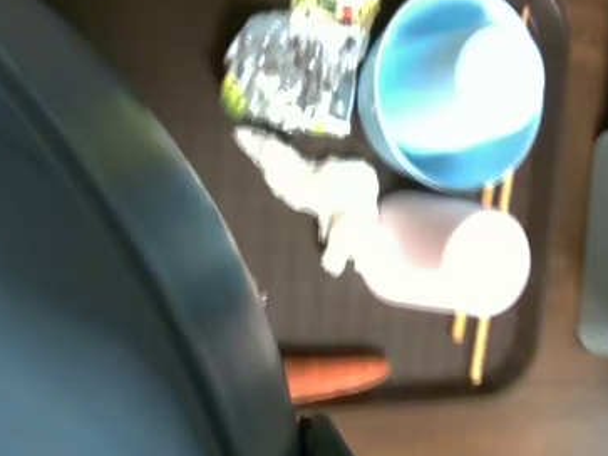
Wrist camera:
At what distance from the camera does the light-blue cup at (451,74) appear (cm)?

Approx. 27.4 cm

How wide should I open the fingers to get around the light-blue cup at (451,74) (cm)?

Approx. 11.4 cm

